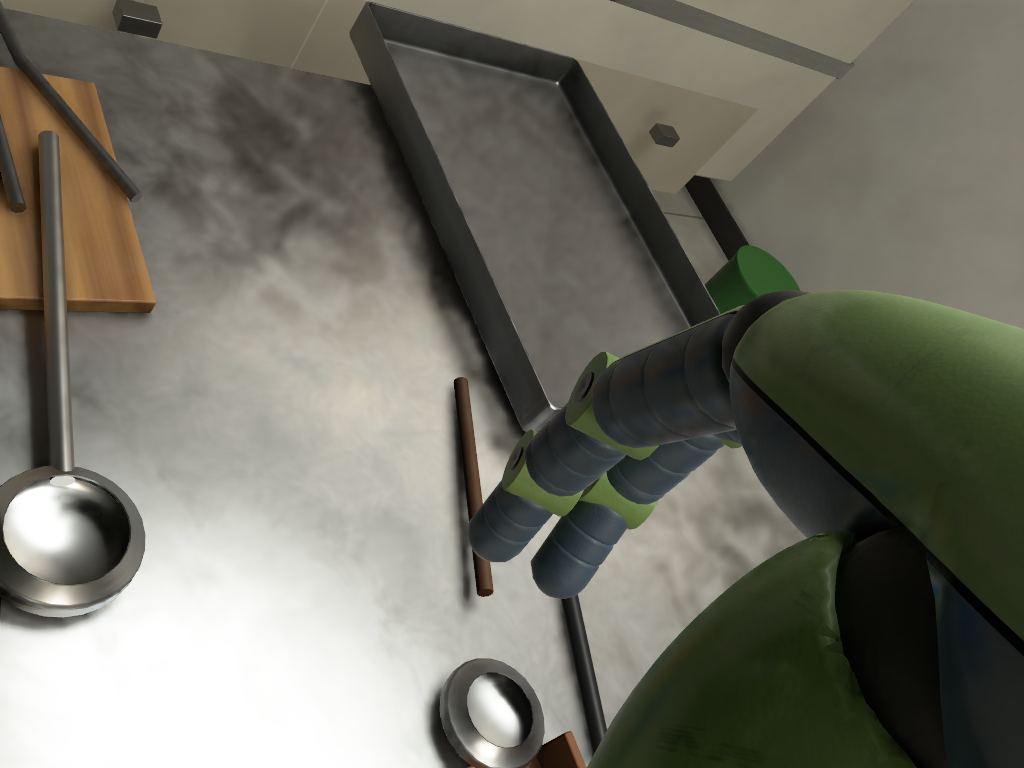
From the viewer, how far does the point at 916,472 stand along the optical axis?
0.262ft

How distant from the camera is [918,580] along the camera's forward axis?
7.6 cm

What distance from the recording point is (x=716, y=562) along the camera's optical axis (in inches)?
40.63

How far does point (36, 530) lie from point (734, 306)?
2.437m

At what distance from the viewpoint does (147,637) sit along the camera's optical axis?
65.7 cm

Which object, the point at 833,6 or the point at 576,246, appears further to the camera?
the point at 833,6

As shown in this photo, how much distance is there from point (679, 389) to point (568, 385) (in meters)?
0.908

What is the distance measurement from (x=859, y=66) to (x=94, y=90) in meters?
2.598

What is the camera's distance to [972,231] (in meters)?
2.707

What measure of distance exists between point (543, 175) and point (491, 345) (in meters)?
0.352

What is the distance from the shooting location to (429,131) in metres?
1.177

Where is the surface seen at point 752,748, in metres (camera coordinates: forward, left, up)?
(0.077, -0.019, -0.029)

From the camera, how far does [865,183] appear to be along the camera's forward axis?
2.942m

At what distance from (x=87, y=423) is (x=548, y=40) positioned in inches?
57.79

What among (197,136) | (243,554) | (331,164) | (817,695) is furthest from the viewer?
(331,164)

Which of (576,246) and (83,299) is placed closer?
(83,299)

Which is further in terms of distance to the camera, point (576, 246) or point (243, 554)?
point (576, 246)

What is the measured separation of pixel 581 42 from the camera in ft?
6.519

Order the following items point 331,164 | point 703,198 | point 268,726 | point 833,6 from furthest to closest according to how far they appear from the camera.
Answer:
point 703,198, point 833,6, point 331,164, point 268,726

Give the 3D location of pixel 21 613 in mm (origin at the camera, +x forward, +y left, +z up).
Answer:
(622, 311, -146)

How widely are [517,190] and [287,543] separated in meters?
0.609

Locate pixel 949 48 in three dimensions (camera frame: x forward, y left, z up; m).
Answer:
(2.743, -1.225, 0.940)

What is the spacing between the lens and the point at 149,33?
1483 mm
